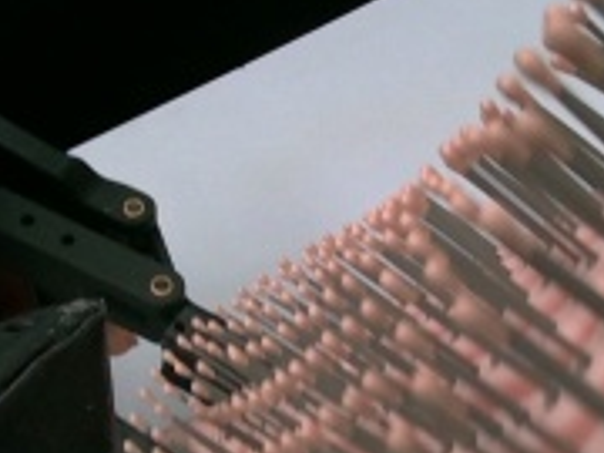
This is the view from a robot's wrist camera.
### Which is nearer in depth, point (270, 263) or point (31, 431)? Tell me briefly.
That's point (31, 431).

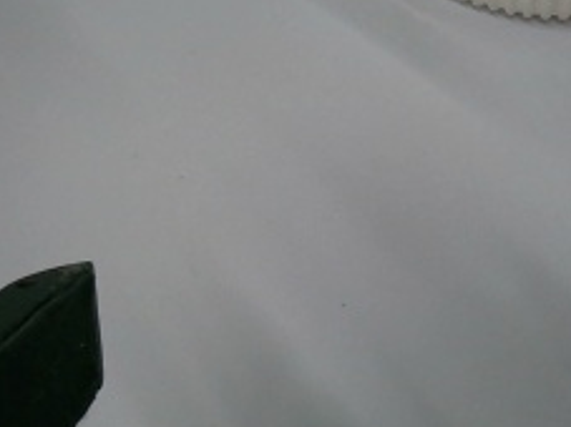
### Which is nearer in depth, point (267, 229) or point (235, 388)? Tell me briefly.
That's point (235, 388).

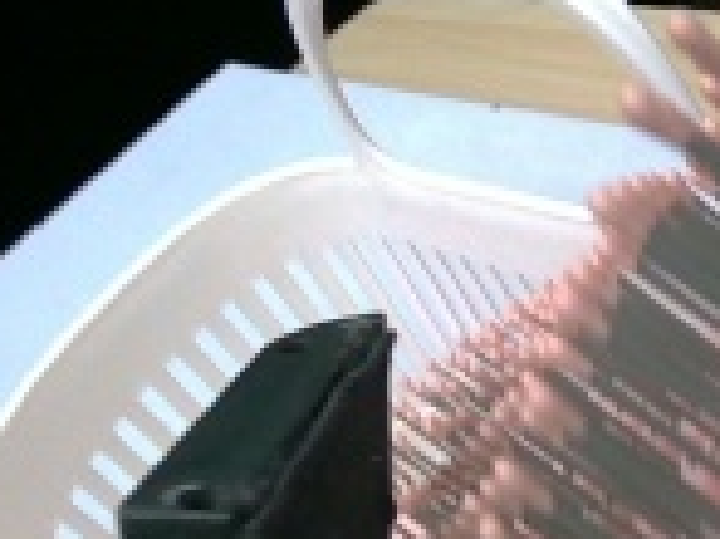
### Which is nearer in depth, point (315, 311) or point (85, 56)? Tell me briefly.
That's point (315, 311).

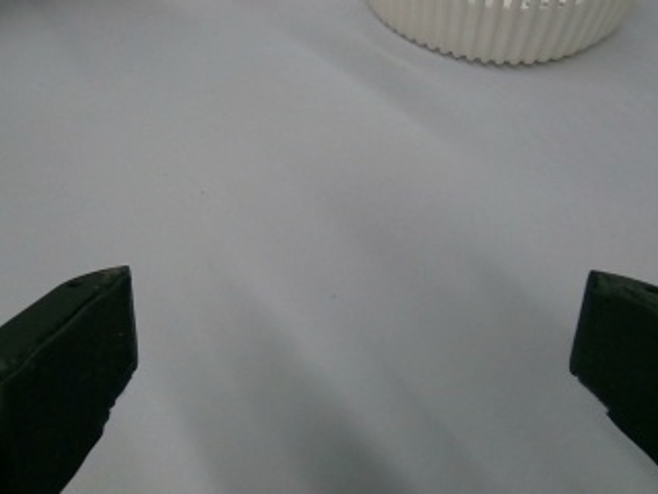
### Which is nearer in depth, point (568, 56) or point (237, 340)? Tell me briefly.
That's point (237, 340).

